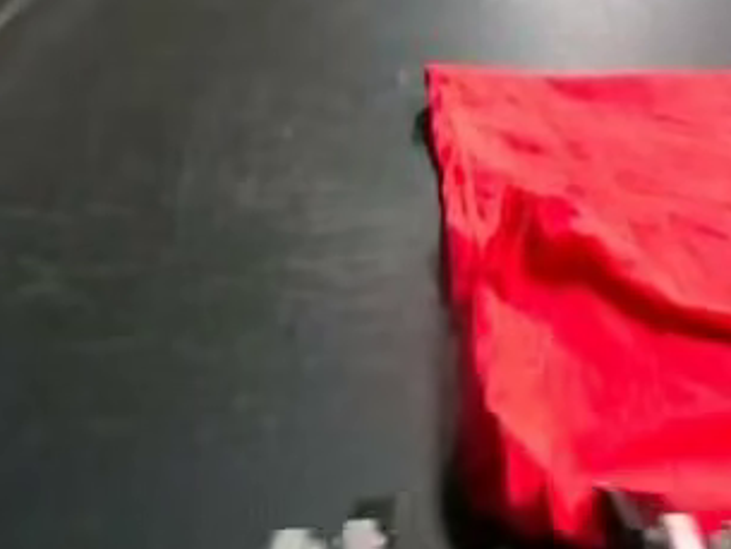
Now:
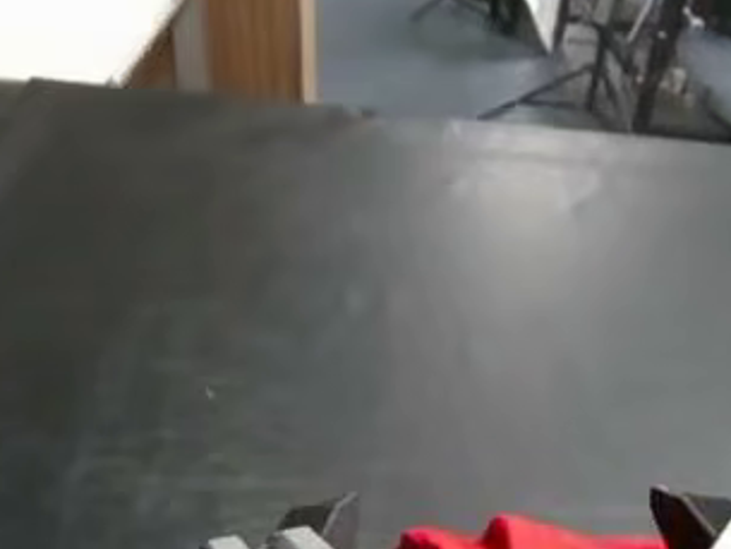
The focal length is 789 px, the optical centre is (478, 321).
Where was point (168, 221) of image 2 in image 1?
[237, 26]
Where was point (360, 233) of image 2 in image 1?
[407, 30]
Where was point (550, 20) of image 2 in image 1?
out of view
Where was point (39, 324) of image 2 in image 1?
[139, 98]
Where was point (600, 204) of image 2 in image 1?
[627, 4]
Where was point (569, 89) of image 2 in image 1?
out of view
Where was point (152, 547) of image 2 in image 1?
[253, 234]
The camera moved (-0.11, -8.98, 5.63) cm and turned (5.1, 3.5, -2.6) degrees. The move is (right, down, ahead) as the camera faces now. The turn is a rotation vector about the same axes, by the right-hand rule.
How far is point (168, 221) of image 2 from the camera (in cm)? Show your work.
Same point in image 1: (237, 26)
Lens distortion: small
With the camera's turn undone = (237, 26) rotated by (-5.1, -3.5, 2.6) degrees = (203, 87)
Parallax in y = 87 − 221 = -134 px
Pixels from centre = 87 − 321 = -234 px
Depth = (focal length × move down − pixels from centre × move ahead) / parallax = (789 × (-8.98) − (-234) × 5.63) / (-134) = (-7085.22 − (-1317.42)) / (-134) = -5767.8 / (-134) = 43.0 cm
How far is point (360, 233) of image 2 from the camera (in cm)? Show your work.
Same point in image 1: (407, 30)
Lens distortion: small
With the camera's turn undone = (407, 30) rotated by (-5.1, -3.5, 2.6) degrees = (372, 102)
Parallax in y = 102 − 233 = -131 px
Pixels from centre = 102 − 321 = -219 px
Depth = (focal length × move down − pixels from centre × move ahead) / parallax = (789 × (-8.98) − (-219) × 5.63) / (-131) = (-7085.22 − (-1232.97)) / (-131) = -5852.25 / (-131) = 44.7 cm
